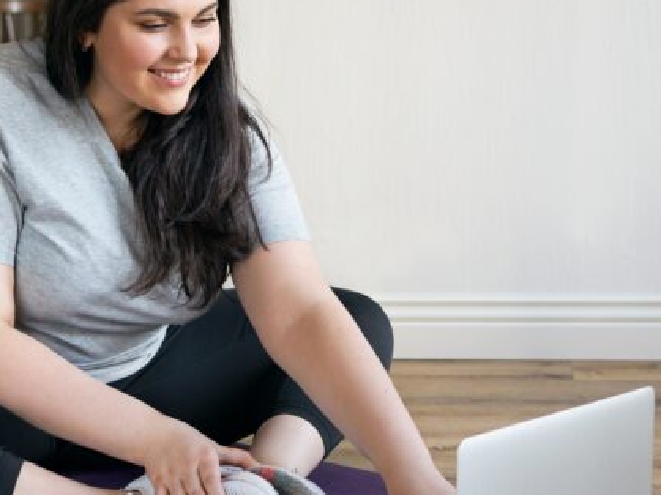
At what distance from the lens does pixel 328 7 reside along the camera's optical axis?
2.72m

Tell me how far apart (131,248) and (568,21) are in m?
1.20

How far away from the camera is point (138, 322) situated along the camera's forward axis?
1.81 m

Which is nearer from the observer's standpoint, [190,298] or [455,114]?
[190,298]

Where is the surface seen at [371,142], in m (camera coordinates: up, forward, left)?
(0.19, 2.75, -0.07)

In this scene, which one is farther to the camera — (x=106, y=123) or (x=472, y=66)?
(x=472, y=66)

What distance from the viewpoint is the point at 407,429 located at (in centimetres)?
144

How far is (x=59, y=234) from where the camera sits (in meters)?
1.69

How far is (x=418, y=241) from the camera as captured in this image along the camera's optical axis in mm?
2783

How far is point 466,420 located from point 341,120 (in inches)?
26.1

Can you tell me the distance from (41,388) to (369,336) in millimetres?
562

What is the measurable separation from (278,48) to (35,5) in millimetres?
2257

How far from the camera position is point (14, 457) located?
5.31ft

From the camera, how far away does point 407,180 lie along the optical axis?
109 inches

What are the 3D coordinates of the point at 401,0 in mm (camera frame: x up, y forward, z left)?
(433, 2700, -124)

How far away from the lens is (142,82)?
1.60 meters

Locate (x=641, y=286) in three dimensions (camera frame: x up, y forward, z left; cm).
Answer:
(-7, 275, -56)

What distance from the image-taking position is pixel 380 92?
8.97 ft

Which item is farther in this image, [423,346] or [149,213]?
[423,346]

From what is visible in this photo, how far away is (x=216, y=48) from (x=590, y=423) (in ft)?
1.97

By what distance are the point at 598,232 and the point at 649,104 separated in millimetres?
245
